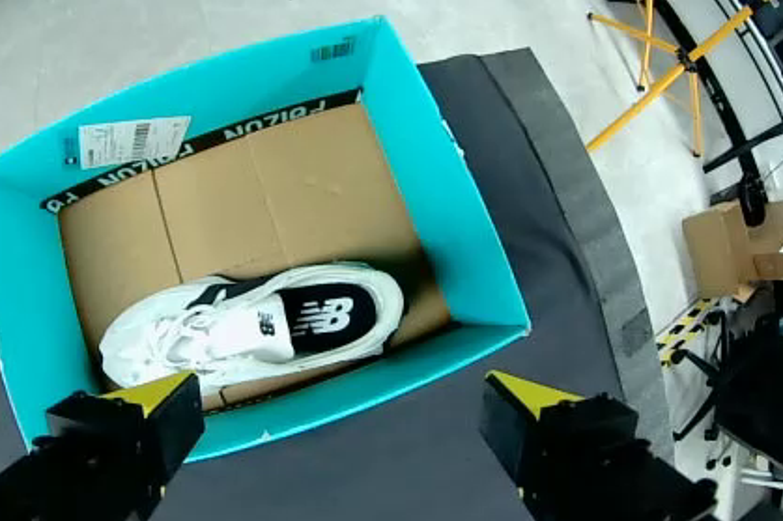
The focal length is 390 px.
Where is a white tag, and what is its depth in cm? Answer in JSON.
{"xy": [152, 139], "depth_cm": 34.6}
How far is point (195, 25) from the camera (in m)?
1.35
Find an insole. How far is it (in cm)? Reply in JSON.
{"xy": [329, 316], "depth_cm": 34.5}
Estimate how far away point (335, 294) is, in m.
0.35
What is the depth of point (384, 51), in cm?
32.5
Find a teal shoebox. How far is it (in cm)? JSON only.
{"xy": [193, 111], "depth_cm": 33.4}
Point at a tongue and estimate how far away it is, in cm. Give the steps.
Position in the image: (255, 331)
Edges: (242, 306), (254, 357)
Span in pixels = sqrt((254 - 242)^2 + (357 - 306)^2) = 52 px
Real span: about 4.1 cm
Distance = focal length * real span / span in pixels = 390 * 4.1 / 52 = 30.7 cm
